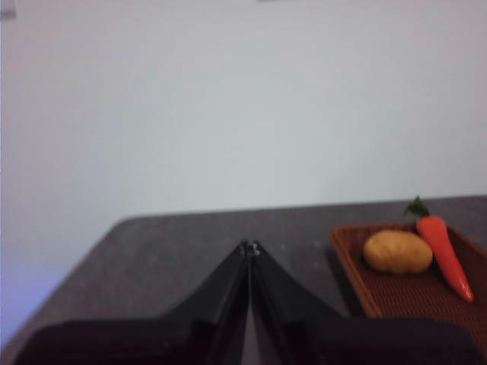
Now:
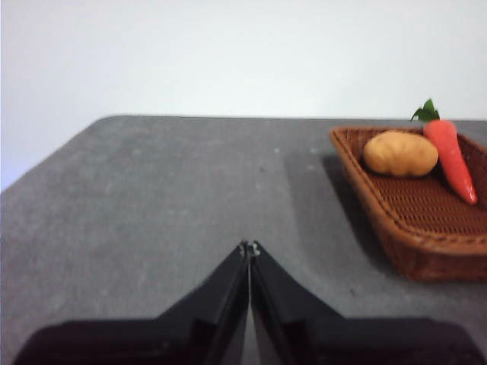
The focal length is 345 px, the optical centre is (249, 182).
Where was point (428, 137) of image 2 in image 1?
[421, 234]
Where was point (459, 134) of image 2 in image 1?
[450, 229]
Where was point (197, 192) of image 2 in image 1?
hidden
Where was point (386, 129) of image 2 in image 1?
[381, 228]
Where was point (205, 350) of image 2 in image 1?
on the gripper
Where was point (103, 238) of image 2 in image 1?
out of view
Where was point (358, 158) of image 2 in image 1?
[357, 258]
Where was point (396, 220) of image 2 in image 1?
hidden
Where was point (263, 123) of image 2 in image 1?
[268, 215]
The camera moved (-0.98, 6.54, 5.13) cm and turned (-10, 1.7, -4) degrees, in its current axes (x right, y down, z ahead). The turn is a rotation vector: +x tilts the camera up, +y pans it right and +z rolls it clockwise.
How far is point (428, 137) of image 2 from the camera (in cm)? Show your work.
In image 1: (421, 234)
Lens distortion: small
Corrected for the turn = (421, 234) rotated by (10, -1.7, 4) degrees = (404, 184)
Parallax in y = 184 - 137 = 47 px
Pixels from centre = 184 - 182 = 2 px
Depth = (focal length × move down - pixels from centre × move ahead) / parallax = (345 × 6.54 - 2 × 5.13) / 47 = (2256.3 - 10.26) / 47 = 2246.04 / 47 = 47.8 cm
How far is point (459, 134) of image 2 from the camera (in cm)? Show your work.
In image 1: (450, 229)
Lens distortion: small
Corrected for the turn = (450, 229) rotated by (10, -1.7, 4) degrees = (433, 181)
Parallax in y = 181 - 134 = 47 px
Pixels from centre = 181 - 182 = -1 px
Depth = (focal length × move down - pixels from centre × move ahead) / parallax = (345 × 6.54 - (-1) × 5.13) / 47 = (2256.3 - (-5.13)) / 47 = 2261.43 / 47 = 48.1 cm
